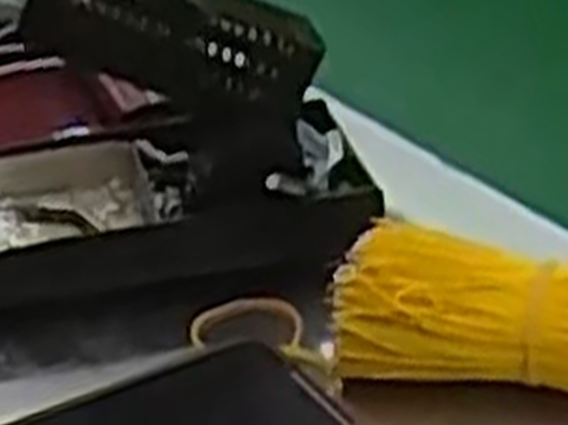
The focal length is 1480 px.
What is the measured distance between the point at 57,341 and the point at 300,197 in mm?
89

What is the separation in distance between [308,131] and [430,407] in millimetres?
128

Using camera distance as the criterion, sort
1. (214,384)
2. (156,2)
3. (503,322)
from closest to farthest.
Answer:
1. (503,322)
2. (156,2)
3. (214,384)

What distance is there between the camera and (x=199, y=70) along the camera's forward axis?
47.3cm

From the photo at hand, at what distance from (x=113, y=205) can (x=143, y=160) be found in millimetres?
19

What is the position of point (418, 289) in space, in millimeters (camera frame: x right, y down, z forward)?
(36, 21, 406)

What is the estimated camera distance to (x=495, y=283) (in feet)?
1.341

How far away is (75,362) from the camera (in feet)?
1.505

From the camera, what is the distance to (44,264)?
46.3cm

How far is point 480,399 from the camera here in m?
0.417

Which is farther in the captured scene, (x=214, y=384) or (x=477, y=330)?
(x=214, y=384)

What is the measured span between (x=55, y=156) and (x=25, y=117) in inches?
1.60

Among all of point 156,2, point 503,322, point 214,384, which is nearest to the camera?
point 503,322

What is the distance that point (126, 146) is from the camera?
522mm

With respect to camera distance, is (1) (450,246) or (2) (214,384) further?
(2) (214,384)

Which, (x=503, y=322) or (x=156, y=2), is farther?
(x=156, y=2)

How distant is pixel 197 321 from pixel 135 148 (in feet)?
0.288

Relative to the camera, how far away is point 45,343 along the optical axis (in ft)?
1.512

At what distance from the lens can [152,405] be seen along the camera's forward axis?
51.3 cm

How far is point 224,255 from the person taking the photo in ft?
1.523

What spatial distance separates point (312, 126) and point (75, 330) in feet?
0.367

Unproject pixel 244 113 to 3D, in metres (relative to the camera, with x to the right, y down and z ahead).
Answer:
(-0.012, -0.031, 0.464)

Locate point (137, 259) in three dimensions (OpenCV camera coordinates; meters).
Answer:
(-0.046, 0.015, 0.466)
